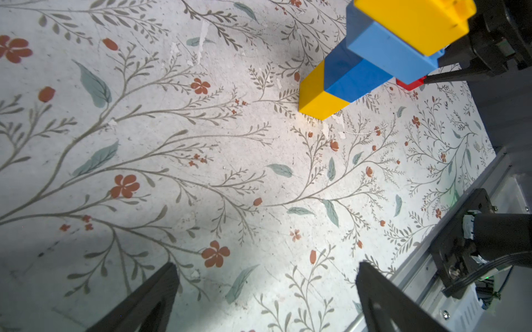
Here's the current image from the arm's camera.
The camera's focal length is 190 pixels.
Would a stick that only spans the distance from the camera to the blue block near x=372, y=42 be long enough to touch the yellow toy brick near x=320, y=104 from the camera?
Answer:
no
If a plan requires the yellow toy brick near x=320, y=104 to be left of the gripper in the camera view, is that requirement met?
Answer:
no
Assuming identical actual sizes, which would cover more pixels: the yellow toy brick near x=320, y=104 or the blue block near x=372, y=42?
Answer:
the blue block
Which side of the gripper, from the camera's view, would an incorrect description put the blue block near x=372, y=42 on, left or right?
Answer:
left
